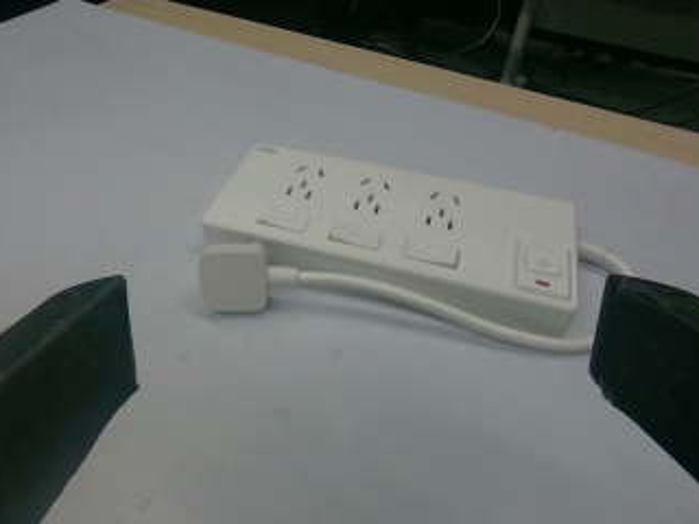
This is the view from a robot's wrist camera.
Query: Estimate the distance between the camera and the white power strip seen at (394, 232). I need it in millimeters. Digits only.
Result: 277
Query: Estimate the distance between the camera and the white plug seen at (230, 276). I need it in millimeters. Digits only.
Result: 250
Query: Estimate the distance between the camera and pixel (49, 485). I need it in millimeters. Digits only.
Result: 65
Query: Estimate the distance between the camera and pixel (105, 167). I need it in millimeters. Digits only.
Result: 352
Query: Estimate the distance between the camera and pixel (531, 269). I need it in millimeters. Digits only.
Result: 258
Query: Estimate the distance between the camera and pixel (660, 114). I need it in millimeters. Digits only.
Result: 1894
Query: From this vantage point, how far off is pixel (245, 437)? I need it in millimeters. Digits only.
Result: 218
